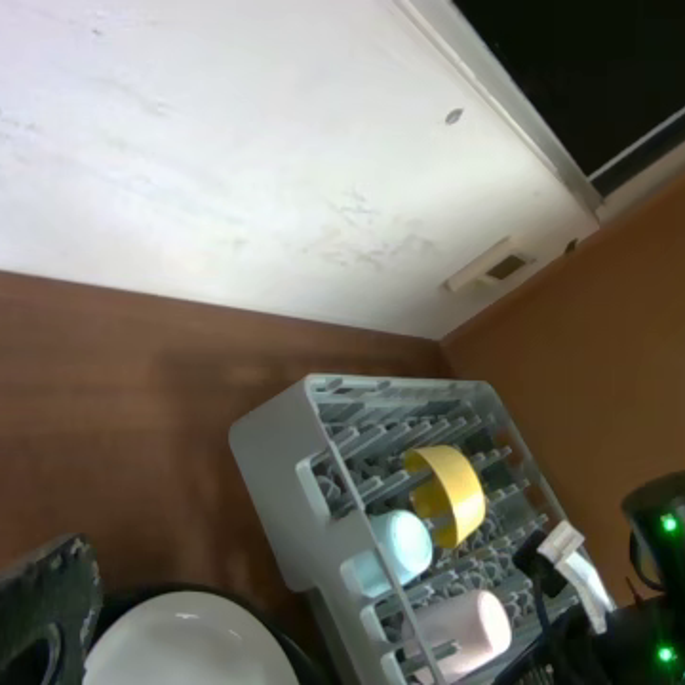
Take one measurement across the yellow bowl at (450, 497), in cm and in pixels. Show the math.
True size: about 10.5 cm
Edge pixels: (420, 449), (470, 534)
Size in pixels = sqrt((470 - 420)^2 + (534 - 449)^2) = 99 px
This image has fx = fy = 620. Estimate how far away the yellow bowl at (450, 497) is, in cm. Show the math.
Distance = focal length * true size / size in pixels = 620 * 10.5 / 99 = 65.8 cm
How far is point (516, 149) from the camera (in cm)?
70.6
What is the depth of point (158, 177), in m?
0.495
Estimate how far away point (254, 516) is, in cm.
56.5
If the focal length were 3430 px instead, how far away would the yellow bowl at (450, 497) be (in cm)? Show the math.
Distance = focal length * true size / size in pixels = 3430 * 10.5 / 99 = 363.8 cm
